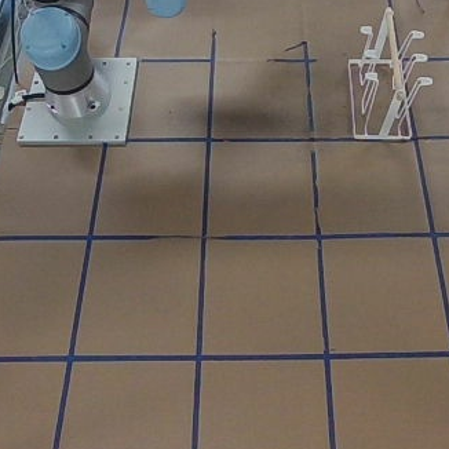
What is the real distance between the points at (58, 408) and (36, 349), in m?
0.12
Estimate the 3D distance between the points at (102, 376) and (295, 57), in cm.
85.0
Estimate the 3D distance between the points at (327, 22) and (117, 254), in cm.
79.8
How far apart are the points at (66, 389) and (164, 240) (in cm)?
32.2
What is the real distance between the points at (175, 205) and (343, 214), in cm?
36.0
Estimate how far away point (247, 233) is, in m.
1.06
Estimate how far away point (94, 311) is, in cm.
98.3
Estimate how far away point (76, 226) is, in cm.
107.3
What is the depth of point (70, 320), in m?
0.98
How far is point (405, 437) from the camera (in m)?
0.87
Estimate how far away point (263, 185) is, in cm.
112.0
